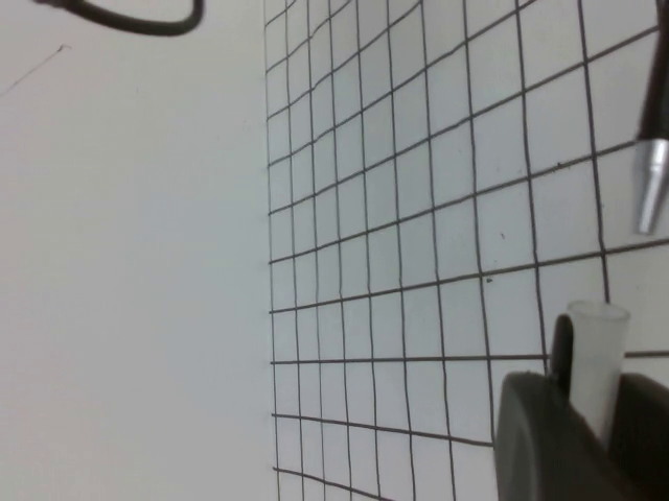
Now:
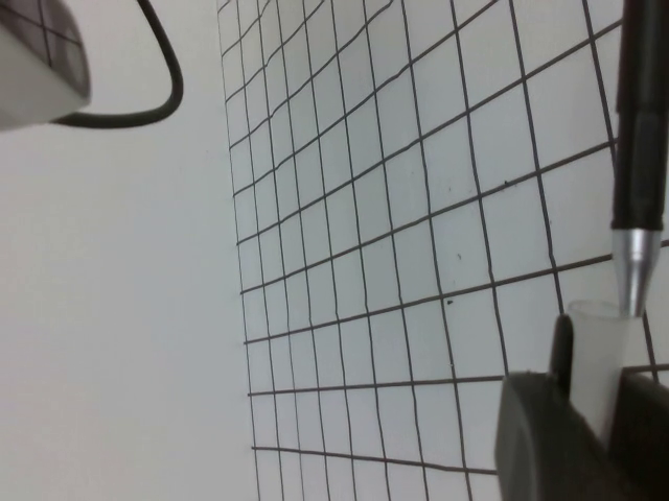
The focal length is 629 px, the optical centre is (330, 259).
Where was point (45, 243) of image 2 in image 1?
[85, 199]
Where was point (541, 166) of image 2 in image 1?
[598, 149]
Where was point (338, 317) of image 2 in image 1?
[369, 291]
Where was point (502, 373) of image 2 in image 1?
[539, 352]
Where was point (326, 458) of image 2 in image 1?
[349, 428]
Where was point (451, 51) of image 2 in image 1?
[510, 31]
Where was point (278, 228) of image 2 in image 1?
[313, 200]
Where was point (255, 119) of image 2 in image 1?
[296, 91]
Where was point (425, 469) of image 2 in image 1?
[452, 442]
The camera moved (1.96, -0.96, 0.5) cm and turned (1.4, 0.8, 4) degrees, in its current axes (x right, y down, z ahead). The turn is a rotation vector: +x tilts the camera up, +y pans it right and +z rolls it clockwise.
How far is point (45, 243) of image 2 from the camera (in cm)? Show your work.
Same point in image 1: (85, 199)
Lens distortion: small
Corrected for the turn = (85, 199) rotated by (-1.4, -0.8, -4) degrees = (72, 232)
Disparity in x = 72 − 45 = 27 px
Pixels from centre = 72 − 330 = -258 px
Depth = (focal length × move right − pixels from centre × move ahead) / disparity = (629 × 1.96 − (-258) × 0.5) / 27 = (1232.84 − (-129)) / 27 = 1361.84 / 27 = 50.4 cm
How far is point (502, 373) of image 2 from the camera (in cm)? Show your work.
Same point in image 1: (539, 352)
Lens distortion: small
Corrected for the turn = (539, 352) rotated by (-1.4, -0.8, -4) degrees = (537, 353)
Disparity in x = 537 − 502 = 35 px
Pixels from centre = 537 − 330 = 207 px
Depth = (focal length × move right − pixels from centre × move ahead) / disparity = (629 × 1.96 − 207 × 0.5) / 35 = (1232.84 − 103.5) / 35 = 1129.34 / 35 = 32.3 cm
